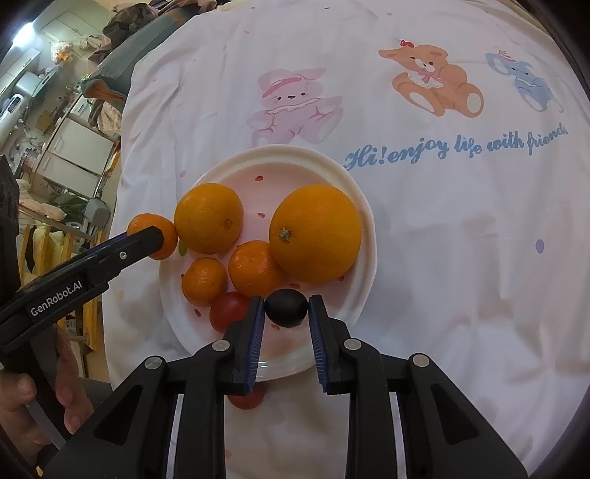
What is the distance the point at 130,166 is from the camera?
28.6cm

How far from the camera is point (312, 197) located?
0.130 m

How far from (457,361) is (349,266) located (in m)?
0.103

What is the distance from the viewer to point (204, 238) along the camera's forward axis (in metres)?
0.172

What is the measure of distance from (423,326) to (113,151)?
111.84 inches

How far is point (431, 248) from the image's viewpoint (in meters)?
0.128

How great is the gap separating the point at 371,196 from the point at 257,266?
0.098 metres

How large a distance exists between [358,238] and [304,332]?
3.03 inches

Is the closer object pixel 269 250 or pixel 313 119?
pixel 269 250

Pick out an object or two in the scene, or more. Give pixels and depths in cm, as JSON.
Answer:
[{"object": "red tomato", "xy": [229, 311], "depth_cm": 16.4}, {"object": "small round black fruit", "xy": [287, 308], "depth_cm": 12.0}, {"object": "white round plate", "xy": [367, 236], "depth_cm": 14.0}, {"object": "small orange mandarin", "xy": [167, 241], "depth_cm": 16.6}]

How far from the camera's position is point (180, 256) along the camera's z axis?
0.705 feet

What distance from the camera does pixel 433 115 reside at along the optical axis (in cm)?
14.8

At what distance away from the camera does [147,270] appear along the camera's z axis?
22.7 centimetres

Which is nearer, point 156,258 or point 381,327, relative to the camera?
point 381,327

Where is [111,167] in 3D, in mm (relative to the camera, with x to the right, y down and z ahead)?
(-1778, -789, 1711)

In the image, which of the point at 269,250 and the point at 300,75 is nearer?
the point at 269,250

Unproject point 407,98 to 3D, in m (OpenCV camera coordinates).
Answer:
(0.116, -0.141, 0.161)

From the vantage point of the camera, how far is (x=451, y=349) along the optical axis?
0.354 ft
